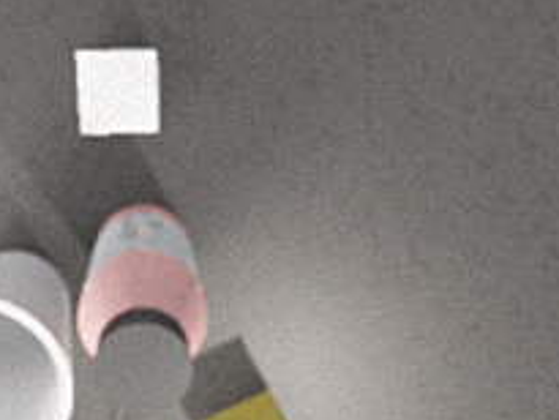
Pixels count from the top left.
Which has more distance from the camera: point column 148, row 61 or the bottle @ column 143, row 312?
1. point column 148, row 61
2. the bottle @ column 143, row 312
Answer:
1. point column 148, row 61
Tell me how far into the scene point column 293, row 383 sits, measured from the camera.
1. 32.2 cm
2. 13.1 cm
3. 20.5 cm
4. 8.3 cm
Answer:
1. 32.2 cm
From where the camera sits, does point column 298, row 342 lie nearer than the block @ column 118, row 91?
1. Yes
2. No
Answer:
2. No
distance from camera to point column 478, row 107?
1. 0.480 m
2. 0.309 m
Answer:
2. 0.309 m
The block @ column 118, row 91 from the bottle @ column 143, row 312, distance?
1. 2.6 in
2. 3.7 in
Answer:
2. 3.7 in
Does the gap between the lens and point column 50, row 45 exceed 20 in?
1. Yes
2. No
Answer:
2. No
